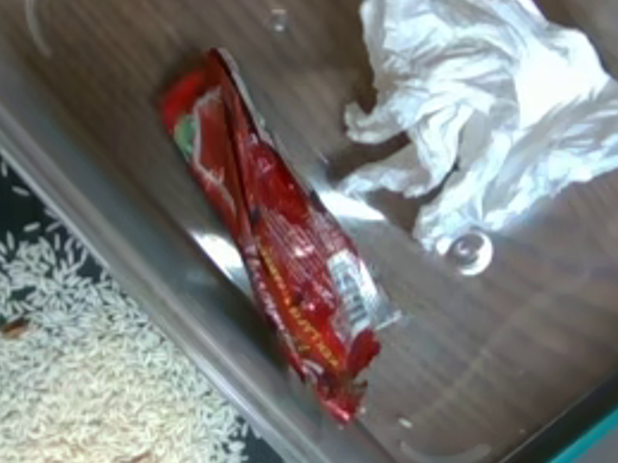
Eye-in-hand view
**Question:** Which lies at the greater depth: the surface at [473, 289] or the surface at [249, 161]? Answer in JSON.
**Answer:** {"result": "surface at [473, 289]"}

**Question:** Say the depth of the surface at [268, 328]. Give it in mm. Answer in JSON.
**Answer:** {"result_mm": 294}

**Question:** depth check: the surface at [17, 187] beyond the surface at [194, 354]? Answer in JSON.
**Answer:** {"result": true}

